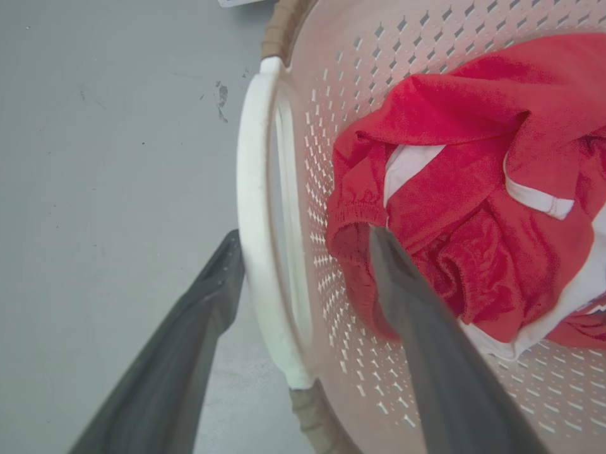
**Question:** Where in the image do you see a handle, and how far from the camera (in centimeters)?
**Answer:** (255, 190), 10.0 centimetres

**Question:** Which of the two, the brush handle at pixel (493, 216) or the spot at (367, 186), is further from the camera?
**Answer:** not found

